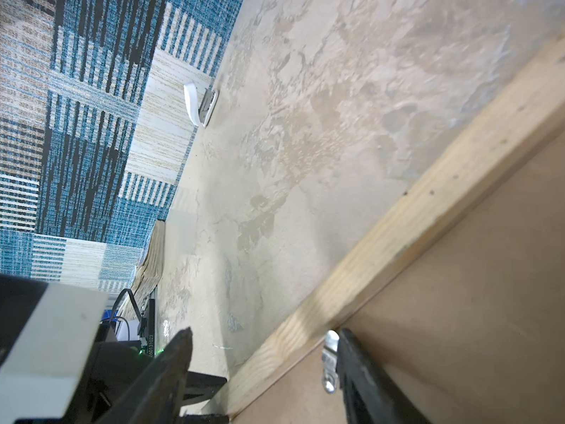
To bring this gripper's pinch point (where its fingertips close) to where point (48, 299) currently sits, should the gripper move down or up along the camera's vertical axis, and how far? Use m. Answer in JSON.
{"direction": "up", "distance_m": 0.021}

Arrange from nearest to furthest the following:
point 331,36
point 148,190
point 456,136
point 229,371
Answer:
point 456,136
point 331,36
point 229,371
point 148,190

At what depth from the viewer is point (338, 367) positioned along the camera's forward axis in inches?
3.84

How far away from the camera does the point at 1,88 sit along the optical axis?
0.366 meters

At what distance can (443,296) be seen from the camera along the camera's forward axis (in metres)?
0.085

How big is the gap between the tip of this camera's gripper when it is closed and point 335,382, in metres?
0.042

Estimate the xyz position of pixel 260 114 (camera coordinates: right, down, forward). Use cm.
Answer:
(-2.3, -9.1, 23.6)

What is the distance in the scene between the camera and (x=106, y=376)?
5.19 inches

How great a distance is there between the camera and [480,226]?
0.081 metres

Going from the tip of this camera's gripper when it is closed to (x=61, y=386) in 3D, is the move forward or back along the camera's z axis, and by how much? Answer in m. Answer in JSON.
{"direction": "back", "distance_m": 0.025}

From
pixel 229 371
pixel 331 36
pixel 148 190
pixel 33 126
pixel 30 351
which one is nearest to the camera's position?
pixel 30 351

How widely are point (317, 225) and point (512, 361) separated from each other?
3.52 inches

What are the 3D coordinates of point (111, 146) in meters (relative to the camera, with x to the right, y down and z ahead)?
(-0.365, -0.131, 0.478)

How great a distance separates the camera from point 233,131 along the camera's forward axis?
28.7cm

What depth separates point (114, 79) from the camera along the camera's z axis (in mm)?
421

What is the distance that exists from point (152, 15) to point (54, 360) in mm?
512

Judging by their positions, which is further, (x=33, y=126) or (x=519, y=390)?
(x=33, y=126)

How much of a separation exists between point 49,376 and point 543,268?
14.2 centimetres

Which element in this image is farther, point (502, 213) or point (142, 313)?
point (142, 313)

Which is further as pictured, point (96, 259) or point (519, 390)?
point (96, 259)

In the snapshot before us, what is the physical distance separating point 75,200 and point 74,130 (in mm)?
157

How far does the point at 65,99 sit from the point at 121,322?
431mm

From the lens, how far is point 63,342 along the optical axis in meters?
0.071

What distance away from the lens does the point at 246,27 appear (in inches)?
12.88

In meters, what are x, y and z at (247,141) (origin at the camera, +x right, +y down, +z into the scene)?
(-0.037, -0.069, 0.249)

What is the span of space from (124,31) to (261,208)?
43.3 cm

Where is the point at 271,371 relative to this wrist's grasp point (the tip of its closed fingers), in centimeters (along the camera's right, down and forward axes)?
(0.2, 3.3, 3.8)
